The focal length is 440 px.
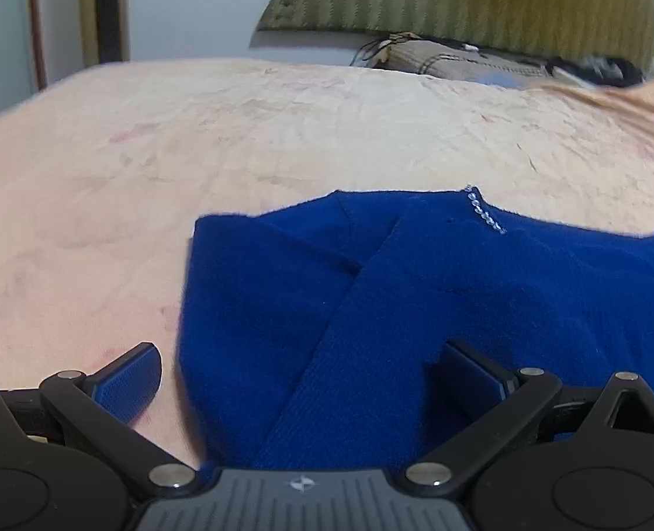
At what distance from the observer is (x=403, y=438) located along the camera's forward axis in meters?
0.117

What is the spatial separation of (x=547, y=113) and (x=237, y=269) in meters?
0.510

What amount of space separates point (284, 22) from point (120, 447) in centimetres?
130.2

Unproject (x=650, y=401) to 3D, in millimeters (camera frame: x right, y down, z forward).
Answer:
(76, 33, 78)

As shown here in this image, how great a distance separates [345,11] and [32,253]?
4.041 ft

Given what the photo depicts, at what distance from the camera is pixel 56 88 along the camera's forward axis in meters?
0.440

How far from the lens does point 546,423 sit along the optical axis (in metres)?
0.088

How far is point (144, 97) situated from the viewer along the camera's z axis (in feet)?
1.340

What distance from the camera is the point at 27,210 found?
0.217 meters

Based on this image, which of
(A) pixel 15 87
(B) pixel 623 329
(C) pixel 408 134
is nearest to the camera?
(B) pixel 623 329

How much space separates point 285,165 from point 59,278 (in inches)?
6.49

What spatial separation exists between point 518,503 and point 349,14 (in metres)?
1.346

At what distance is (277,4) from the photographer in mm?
1100

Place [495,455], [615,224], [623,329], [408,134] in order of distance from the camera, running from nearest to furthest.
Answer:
[495,455] < [623,329] < [615,224] < [408,134]

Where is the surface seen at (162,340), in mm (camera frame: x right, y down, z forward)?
(-62, 29, 157)

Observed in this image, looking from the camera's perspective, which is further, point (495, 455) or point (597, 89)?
point (597, 89)

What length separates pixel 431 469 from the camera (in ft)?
0.211

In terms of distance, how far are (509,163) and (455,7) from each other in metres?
1.143

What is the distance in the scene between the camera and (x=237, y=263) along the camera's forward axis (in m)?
0.179

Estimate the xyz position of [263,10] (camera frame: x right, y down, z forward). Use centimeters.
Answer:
(-18.0, -75.2, 112.9)

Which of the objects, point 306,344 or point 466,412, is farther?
point 306,344

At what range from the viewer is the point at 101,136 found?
312 mm

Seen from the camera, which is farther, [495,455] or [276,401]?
[276,401]
